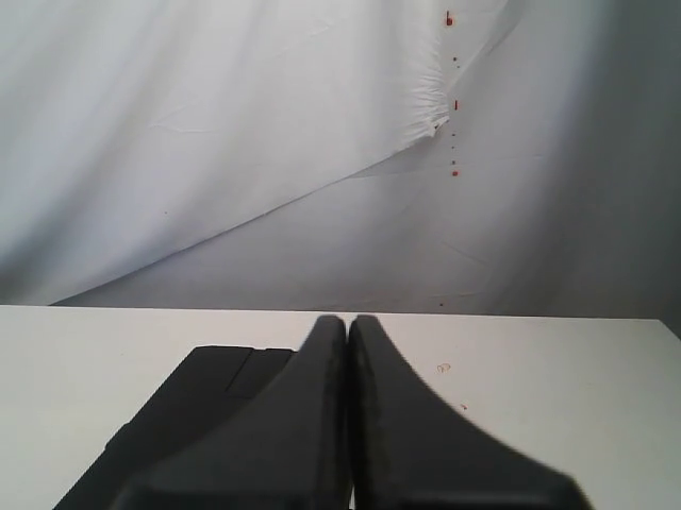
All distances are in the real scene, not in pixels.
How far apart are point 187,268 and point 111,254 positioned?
0.456 feet

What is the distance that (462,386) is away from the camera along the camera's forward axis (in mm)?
535

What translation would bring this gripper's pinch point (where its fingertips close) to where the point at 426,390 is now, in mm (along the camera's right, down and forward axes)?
(12, -8, -35)

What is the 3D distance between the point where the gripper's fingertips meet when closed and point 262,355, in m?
0.393

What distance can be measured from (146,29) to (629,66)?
0.759m

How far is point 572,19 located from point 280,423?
35.36 inches

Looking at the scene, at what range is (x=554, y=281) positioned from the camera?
3.106ft

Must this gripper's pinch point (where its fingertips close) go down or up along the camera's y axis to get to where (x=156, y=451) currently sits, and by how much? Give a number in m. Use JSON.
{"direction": "down", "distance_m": 0.122}

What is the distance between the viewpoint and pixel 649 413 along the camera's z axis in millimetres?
494

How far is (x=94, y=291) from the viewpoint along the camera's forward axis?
99.0cm

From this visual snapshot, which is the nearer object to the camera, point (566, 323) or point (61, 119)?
point (566, 323)

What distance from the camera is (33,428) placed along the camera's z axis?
1.584 ft

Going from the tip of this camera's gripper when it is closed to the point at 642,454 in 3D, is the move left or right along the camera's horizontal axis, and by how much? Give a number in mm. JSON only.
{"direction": "right", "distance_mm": 252}

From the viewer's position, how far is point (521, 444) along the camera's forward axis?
455 mm

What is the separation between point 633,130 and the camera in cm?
85.3

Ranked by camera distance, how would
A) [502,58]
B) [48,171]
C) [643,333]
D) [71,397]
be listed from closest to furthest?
[71,397] < [643,333] < [502,58] < [48,171]

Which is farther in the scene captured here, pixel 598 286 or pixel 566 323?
pixel 598 286

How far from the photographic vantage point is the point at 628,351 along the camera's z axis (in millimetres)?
599

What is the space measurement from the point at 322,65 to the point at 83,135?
41.8cm

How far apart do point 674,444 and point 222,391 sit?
1.275ft

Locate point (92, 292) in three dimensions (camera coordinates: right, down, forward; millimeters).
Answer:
(-464, 111, 991)

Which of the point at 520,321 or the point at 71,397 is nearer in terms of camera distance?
the point at 71,397

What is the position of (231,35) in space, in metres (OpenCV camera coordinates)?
(-0.171, -0.313, 0.834)

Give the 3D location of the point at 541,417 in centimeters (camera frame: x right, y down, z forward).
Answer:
(18.6, 17.0, 48.9)

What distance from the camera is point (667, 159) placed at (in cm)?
86.5

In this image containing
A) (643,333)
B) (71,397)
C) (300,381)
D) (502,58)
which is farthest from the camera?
(502,58)

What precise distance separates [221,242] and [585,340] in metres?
0.608
